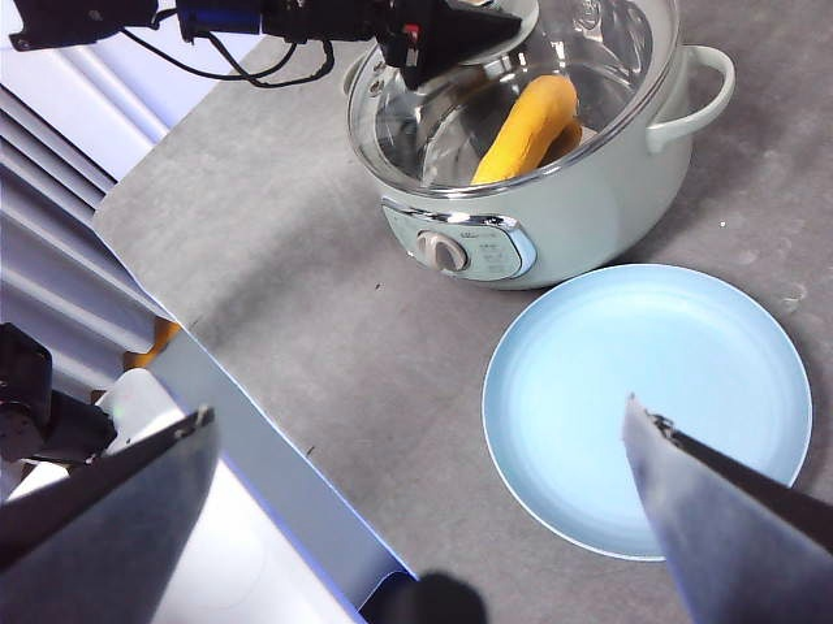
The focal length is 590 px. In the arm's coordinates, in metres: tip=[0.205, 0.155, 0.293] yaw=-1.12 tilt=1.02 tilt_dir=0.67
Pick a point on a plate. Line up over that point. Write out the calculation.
Plate: pixel (652, 389)
Where the gripper would land: (579, 610)
Gap right in the image ≈ 0.068 m
Gap up in the image ≈ 0.129 m
Image right, in the arm's axes = (cos(yaw), sin(yaw)) = (cos(-1.12), sin(-1.12)) = (0.436, -0.900)
Image up, in the arm's axes = (-sin(yaw), cos(yaw)) = (0.900, 0.436)
Move = gap right × image right + gap up × image up = 0.068 × (0.436, -0.900) + 0.129 × (0.900, 0.436) = (0.146, -0.005) m
Target = tip + move = (0.205, 0.155) + (0.146, -0.005) = (0.351, 0.150) m
Distance to move = √(0.146² + (-0.005)²) = 0.146 m
Lined up to begin with (within 0.02 m)? 0.146 ≥ 0.02, so no
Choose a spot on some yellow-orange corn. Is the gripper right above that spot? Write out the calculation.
Yellow-orange corn: pixel (527, 122)
Where the gripper would land: (579, 610)
Gap right in the image ≈ 0.018 m (measured parallel to the ground, though from here the point appears left of the landing spot)
Gap up in the image ≈ 0.322 m
Image right, in the arm's axes = (cos(yaw), sin(yaw)) = (cos(-1.12), sin(-1.12)) = (0.436, -0.900)
Image up, in the arm's axes = (-sin(yaw), cos(yaw)) = (0.900, 0.436)
Move = gap right × image right + gap up × image up = 0.018 × (0.436, -0.900) + 0.322 × (0.900, 0.436) = (0.298, 0.124) m
Target = tip + move = (0.205, 0.155) + (0.298, 0.124) = (0.503, 0.279) m
Distance to move = √(0.298² + 0.124²) = 0.323 m
Lined up (within 0.02 m)? 0.323 ≥ 0.02, so no
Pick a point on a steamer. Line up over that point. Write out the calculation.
Steamer: pixel (587, 207)
Where the gripper would land: (579, 610)
Gap right in the image ≈ 0.048 m
Gap up in the image ≈ 0.221 m
Image right, in the arm's axes = (cos(yaw), sin(yaw)) = (cos(-1.12), sin(-1.12)) = (0.436, -0.900)
Image up, in the arm's axes = (-sin(yaw), cos(yaw)) = (0.900, 0.436)
Move = gap right × image right + gap up × image up = 0.048 × (0.436, -0.900) + 0.221 × (0.900, 0.436) = (0.220, 0.053) m
Target = tip + move = (0.205, 0.155) + (0.220, 0.053) = (0.425, 0.208) m
Distance to move = √(0.220² + 0.053²) = 0.226 m
Lined up to begin with (within 0.02 m)? 0.226 ≥ 0.02, so no
